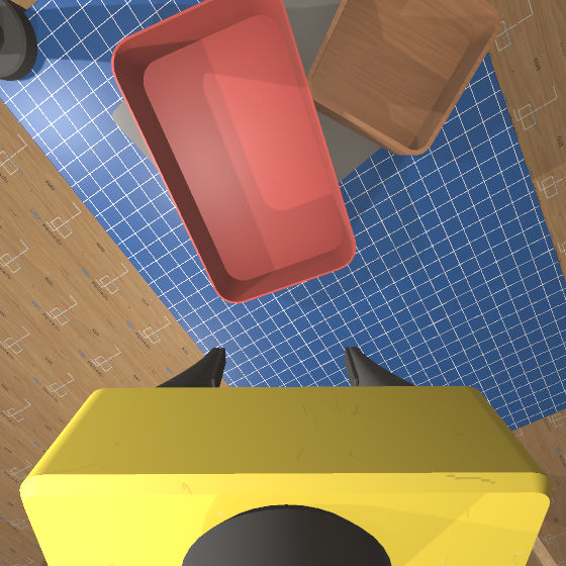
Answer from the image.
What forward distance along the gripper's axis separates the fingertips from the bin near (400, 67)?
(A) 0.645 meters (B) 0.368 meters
(B)
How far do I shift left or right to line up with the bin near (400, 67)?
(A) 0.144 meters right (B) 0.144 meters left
(A)
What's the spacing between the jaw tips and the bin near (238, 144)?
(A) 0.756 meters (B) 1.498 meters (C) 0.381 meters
(C)
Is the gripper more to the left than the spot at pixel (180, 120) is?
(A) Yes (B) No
(B)
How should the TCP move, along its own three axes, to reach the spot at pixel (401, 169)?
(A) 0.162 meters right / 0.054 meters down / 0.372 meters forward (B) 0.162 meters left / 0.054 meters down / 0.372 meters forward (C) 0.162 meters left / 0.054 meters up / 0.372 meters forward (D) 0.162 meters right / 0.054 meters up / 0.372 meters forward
(D)
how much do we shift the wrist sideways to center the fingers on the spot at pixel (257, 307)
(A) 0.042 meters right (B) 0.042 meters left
(B)
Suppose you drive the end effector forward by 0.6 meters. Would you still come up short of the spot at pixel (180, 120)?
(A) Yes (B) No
(B)
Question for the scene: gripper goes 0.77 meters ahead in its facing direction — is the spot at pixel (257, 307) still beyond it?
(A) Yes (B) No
(B)
